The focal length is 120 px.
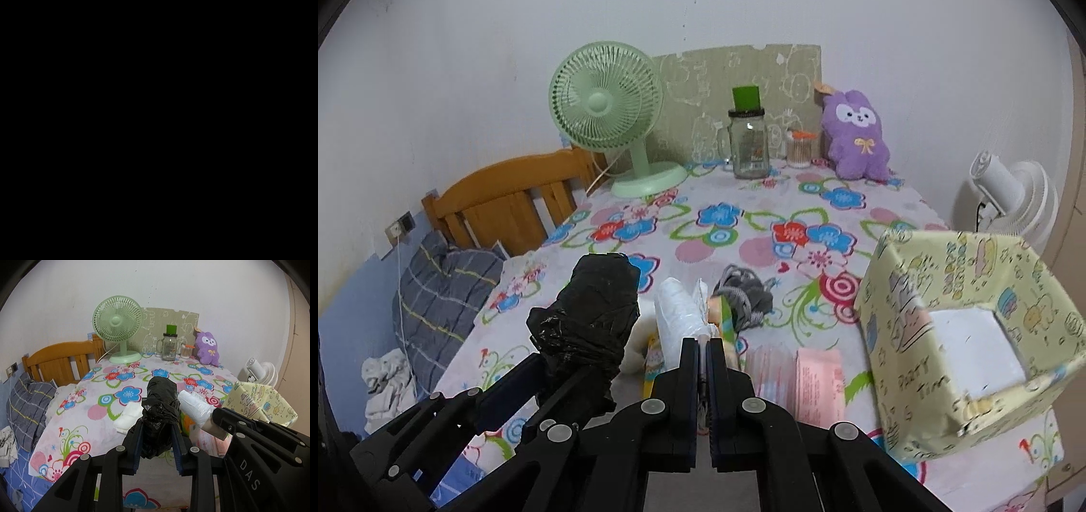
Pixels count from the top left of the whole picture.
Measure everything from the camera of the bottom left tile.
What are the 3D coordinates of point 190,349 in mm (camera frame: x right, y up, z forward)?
(189, 257, 615)

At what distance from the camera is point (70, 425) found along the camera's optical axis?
0.23m

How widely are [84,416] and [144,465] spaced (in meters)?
0.20

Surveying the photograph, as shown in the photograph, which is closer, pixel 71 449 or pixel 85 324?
pixel 71 449

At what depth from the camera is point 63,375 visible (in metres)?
0.71

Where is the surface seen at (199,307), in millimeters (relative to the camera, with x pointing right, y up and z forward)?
(259, 528, 538)

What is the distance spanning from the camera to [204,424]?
129 mm

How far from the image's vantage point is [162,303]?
53.2cm

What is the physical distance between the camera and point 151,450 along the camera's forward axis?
0.371 feet

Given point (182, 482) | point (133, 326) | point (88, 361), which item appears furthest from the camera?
point (88, 361)

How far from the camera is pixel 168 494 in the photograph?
140 millimetres

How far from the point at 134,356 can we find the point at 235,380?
51.1 centimetres

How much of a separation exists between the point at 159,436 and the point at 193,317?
0.73 meters

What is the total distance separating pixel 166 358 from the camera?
58.9cm

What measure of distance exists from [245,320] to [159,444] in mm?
968

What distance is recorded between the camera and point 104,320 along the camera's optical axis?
38.5 centimetres
